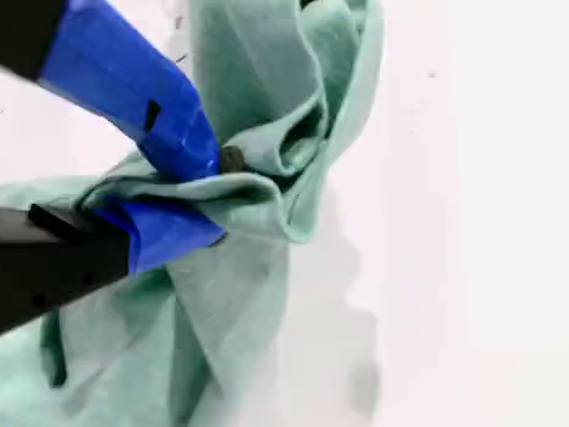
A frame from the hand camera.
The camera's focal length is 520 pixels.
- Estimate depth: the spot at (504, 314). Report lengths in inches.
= 7.4
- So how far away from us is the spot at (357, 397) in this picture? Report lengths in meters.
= 0.184
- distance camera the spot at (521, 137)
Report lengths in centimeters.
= 22.8
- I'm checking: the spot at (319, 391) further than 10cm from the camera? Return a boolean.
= True
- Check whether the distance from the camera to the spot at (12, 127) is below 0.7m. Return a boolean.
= True
